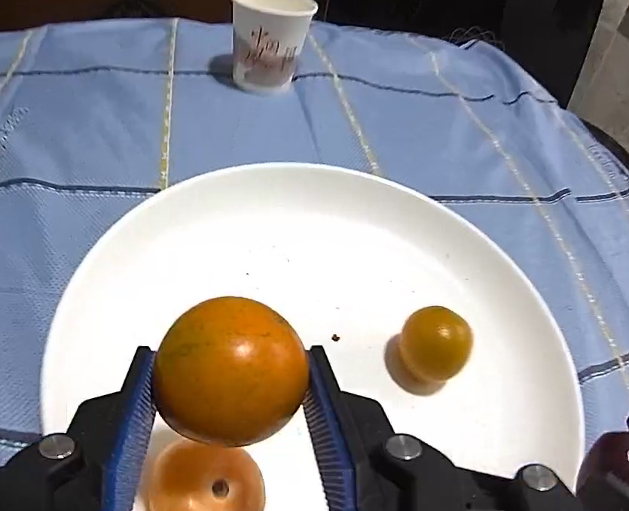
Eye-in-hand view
camera depth of the round orange fruit at [232, 369]	9.6 centimetres.
true distance the round orange fruit at [232, 369] to the spot at pixel [247, 402]	0.8 centimetres.
camera range to the spot at pixel [477, 320]	25.5 centimetres.
further back: the spot at pixel [384, 77] or the spot at pixel [81, 413]	The spot at pixel [384, 77].
measured distance the spot at pixel [7, 158] to the spot at pixel [477, 320]	32.3 centimetres.
